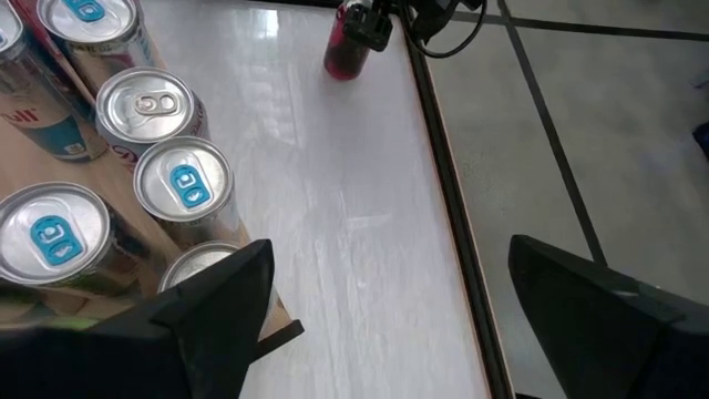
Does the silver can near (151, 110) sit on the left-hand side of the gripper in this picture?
yes
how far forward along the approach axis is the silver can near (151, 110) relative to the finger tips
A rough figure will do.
13 cm
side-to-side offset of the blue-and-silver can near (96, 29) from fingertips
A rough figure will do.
left by 17 cm
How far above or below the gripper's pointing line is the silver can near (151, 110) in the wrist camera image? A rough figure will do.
up by 3 cm
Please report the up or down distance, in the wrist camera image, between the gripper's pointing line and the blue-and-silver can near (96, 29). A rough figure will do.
up by 8 cm
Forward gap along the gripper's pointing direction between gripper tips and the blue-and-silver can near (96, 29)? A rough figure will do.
14 cm
